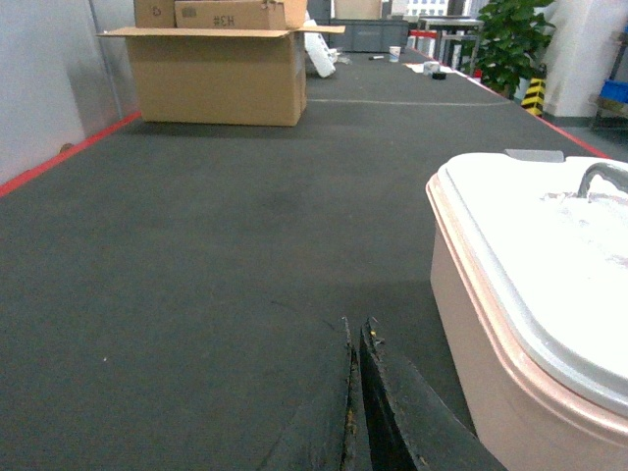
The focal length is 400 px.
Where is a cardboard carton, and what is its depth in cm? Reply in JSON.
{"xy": [153, 14], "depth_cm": 105.8}
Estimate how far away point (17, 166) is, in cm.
84.4
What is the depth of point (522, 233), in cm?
30.2
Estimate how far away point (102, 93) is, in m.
1.124
